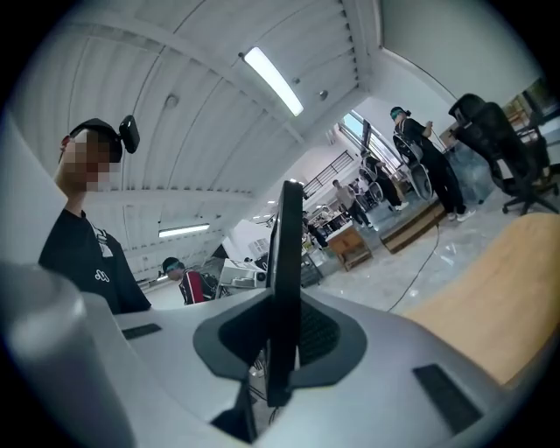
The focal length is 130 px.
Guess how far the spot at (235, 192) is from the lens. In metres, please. 2.99 m
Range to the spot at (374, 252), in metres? 2.23 m
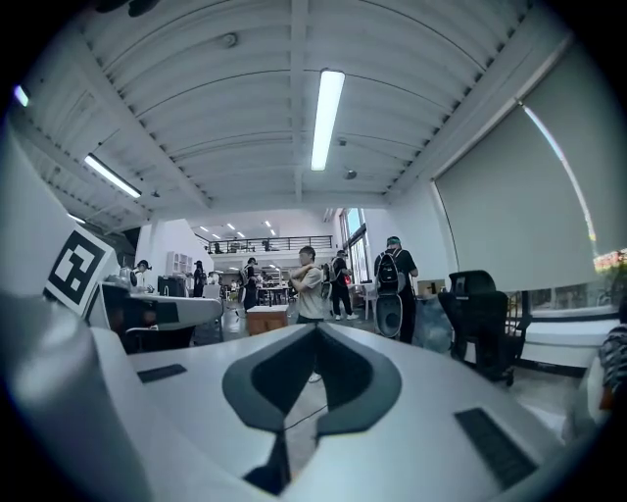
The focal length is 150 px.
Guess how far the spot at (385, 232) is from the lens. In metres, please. 3.23 m
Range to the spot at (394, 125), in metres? 1.39 m
